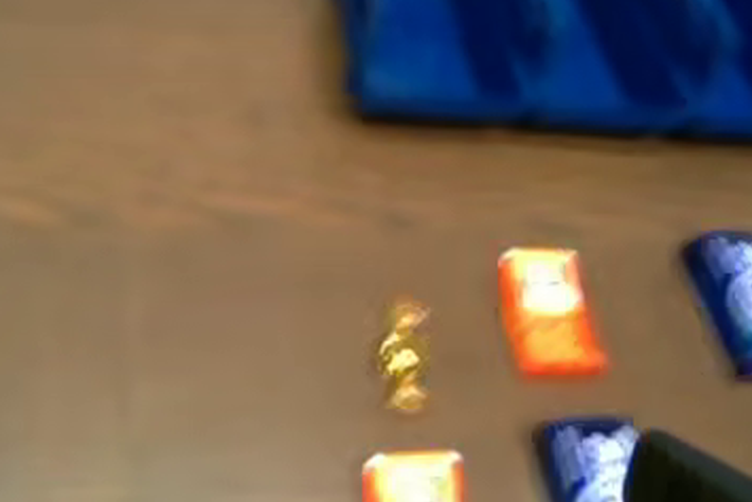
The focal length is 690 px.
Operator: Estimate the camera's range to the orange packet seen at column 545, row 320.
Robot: 335 mm
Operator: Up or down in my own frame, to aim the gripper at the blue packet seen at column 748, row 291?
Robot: down
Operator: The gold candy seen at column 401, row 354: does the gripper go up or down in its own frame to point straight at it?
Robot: down
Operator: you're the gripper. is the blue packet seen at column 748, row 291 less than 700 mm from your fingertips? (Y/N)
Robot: Y
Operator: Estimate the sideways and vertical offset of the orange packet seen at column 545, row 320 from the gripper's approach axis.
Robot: 116 mm right, 122 mm down
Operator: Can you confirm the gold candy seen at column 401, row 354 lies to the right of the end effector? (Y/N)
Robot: Y
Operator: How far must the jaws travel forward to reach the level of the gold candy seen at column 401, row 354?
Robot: 188 mm
